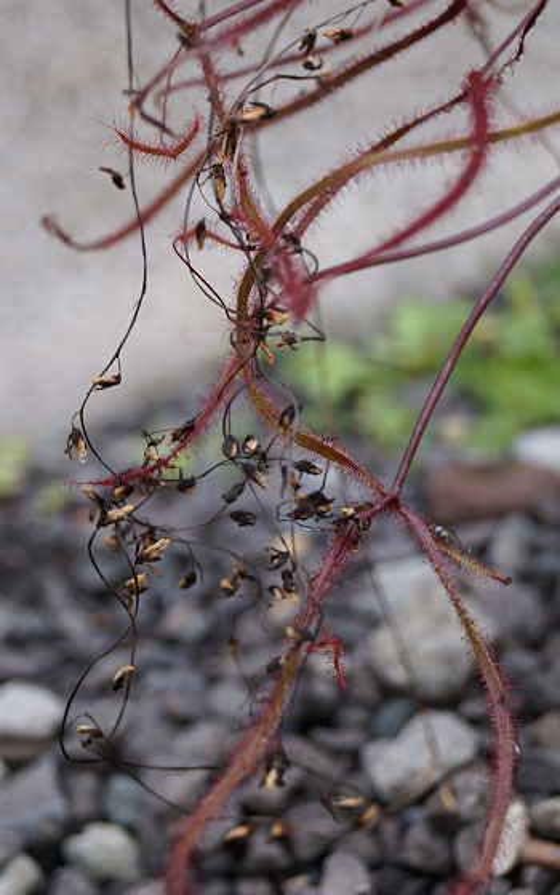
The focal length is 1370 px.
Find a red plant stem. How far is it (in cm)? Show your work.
Position in the image: (493, 699)
Opposite edges: (412, 512), (479, 891)
Size in pixels = √((479 - 412)² + (891 - 512)²) = 385 px
Physical size ≈ 7.1 cm
Depth = focal length × physical size / size in pixels = 1370 × 7.1 / 385 = 25.3 cm
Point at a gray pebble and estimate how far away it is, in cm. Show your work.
Position in the image: (423, 644)
Opposite edges: (423, 564), (426, 700)
Size in pixels = √((426 - 423)² + (700 - 564)²) = 136 px
Physical size ≈ 3.7 cm
Depth = focal length × physical size / size in pixels = 1370 × 3.7 / 136 = 37.3 cm
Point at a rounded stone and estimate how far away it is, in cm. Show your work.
Position in the image: (104, 852)
Opposite edges: (63, 843), (140, 862)
Size in pixels = √((140 - 63)² + (862 - 843)²) = 79 px
Physical size ≈ 1.9 cm
Depth = focal length × physical size / size in pixels = 1370 × 1.9 / 79 = 32.9 cm
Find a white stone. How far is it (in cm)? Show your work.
Position in the image: (418, 755)
Opposite edges: (370, 779), (469, 729)
Size in pixels = √((469 - 370)² + (779 - 729)²) = 111 px
Physical size ≈ 2.7 cm
Depth = focal length × physical size / size in pixels = 1370 × 2.7 / 111 = 33.3 cm
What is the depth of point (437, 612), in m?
0.39
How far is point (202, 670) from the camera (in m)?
0.40
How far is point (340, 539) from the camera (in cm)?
25.6
